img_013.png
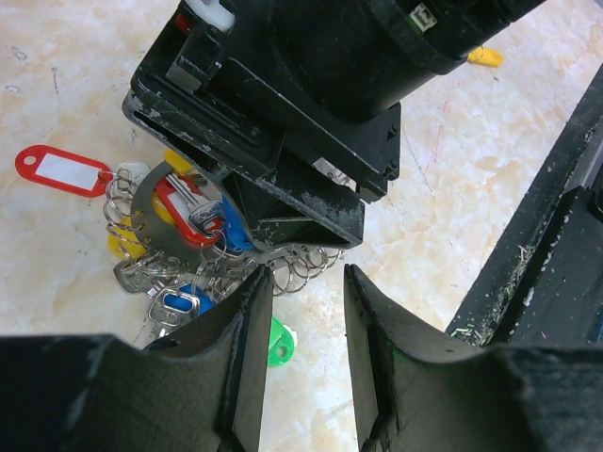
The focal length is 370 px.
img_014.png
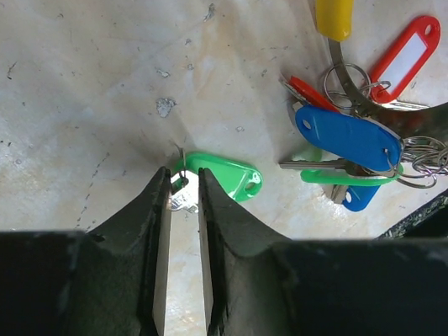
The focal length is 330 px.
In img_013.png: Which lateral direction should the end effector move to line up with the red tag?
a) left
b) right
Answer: a
